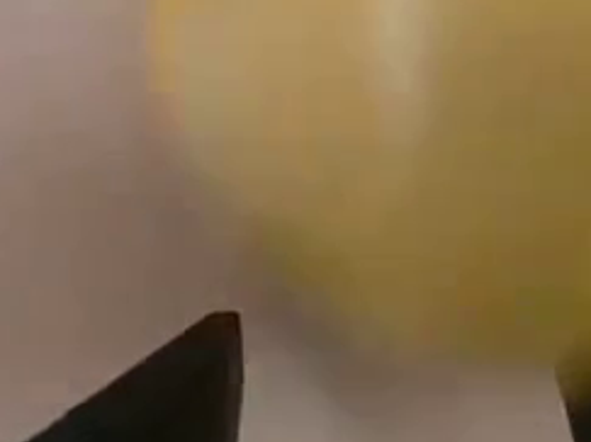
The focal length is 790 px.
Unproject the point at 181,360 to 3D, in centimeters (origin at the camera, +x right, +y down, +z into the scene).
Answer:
(-1.3, 1.6, 9.0)

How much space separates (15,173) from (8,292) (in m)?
0.017

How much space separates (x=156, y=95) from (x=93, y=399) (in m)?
0.046

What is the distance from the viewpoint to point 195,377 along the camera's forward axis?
0.278 ft

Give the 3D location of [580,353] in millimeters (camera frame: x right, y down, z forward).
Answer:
(34, 16, 94)

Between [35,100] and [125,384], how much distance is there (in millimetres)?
46

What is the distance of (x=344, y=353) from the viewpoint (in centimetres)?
11.9

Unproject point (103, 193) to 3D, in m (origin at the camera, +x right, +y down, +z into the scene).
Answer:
(-0.027, -0.004, 0.113)

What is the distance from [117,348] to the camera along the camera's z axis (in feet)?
0.386

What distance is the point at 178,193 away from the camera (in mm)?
113

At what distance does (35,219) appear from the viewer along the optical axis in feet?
0.371

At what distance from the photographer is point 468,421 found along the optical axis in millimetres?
122

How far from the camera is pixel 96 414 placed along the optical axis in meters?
0.076

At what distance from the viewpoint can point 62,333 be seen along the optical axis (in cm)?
11.7

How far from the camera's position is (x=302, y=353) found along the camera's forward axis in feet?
0.389
